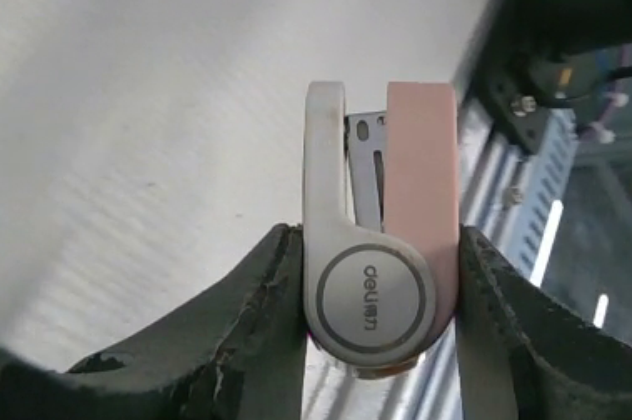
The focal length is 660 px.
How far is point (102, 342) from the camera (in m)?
0.197
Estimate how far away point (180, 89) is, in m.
0.225
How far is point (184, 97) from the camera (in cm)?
22.6
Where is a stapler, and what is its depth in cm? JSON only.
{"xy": [407, 169], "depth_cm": 13.7}
